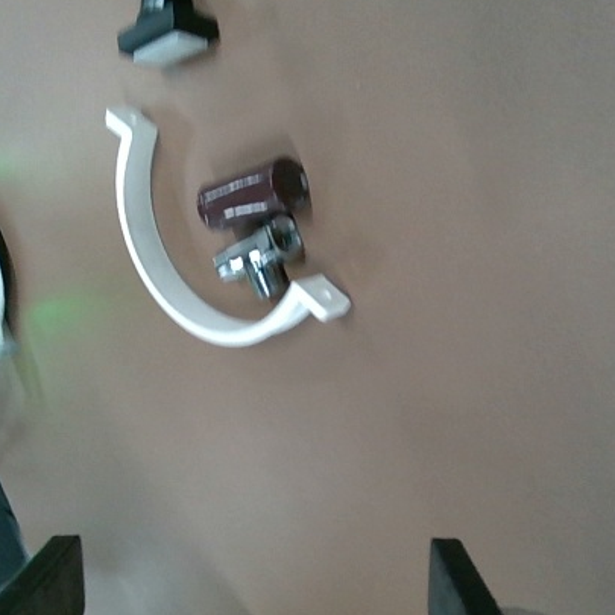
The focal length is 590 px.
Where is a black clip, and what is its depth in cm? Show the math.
Position in the image: (166, 23)
Edges: (134, 22), (217, 22)
Size in pixels = 217 - 134 = 83 px
Real size ≈ 4.5 cm
Depth = focal length · real size / size in pixels = 590 · 4.5 / 83 = 32.0 cm
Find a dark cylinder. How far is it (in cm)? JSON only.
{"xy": [252, 193], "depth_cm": 31.6}
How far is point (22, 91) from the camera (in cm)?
45.1
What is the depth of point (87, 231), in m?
0.46
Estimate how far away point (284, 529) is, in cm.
43.5
